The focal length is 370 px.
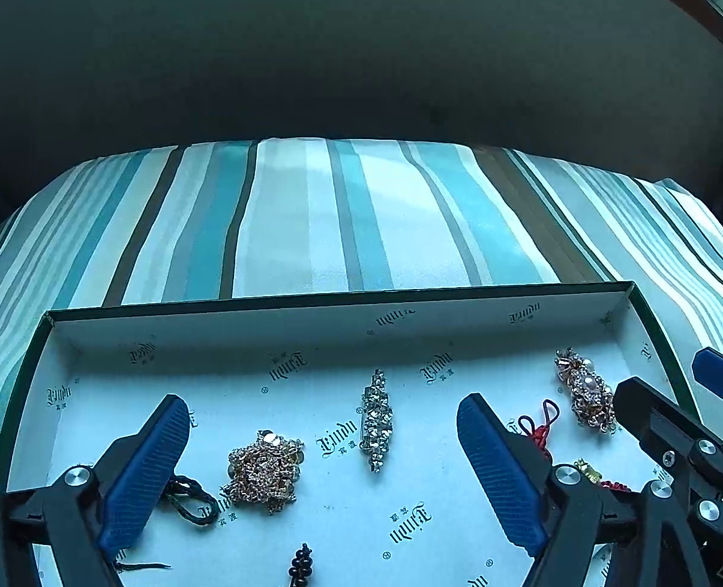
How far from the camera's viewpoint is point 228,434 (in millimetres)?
146

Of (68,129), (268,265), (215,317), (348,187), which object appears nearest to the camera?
(215,317)

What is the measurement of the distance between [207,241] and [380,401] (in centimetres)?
16.2

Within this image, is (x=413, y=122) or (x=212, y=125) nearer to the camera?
(x=212, y=125)

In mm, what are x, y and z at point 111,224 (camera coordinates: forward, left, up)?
(262, 215, 62)

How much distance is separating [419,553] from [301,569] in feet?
0.155

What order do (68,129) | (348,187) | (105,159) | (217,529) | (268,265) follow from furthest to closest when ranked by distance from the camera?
(68,129) → (105,159) → (348,187) → (268,265) → (217,529)

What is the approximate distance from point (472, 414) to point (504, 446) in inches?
0.74

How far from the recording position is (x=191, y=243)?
0.237 metres

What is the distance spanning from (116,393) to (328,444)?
0.110m

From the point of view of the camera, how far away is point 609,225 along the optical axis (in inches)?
12.16

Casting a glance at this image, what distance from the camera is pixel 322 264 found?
0.218 meters

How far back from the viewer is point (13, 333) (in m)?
0.175

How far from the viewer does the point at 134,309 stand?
0.147m

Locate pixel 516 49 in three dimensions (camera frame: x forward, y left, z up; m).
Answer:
(0.475, -0.270, 0.403)

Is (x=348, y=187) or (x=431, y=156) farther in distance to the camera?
(x=431, y=156)

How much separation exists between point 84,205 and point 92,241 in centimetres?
7.0

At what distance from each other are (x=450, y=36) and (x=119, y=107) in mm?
549

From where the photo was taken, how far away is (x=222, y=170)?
310mm

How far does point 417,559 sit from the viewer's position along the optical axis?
118 millimetres

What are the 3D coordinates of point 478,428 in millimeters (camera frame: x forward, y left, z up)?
(97, -34, -38)

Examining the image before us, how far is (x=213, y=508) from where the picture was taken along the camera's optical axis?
0.122 m
